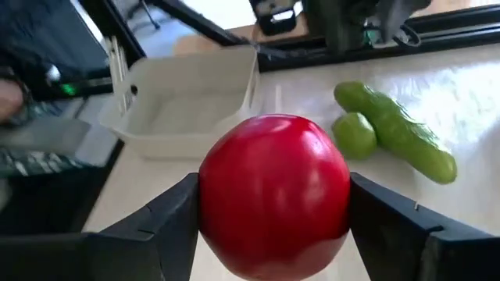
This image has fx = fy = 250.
Please say whether the cucumber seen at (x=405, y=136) is too wide for gripper fingers that open to 0.1 meters. Write 1 for yes and 0 for no.
0
Is the red tomato seen at (x=275, y=172) found to the left or right of the cucumber in this wrist-cam image?
left
To get to the lime in this view, which way must the red tomato seen at (x=275, y=172) slide, left or right?
right
Seen from the camera, does the lime have to move closer or farther to get over to the red tomato seen at (x=275, y=172)?
closer
If a person carried the cucumber to the red tomato seen at (x=275, y=172), would they be moving it farther from the camera or closer to the camera?
closer
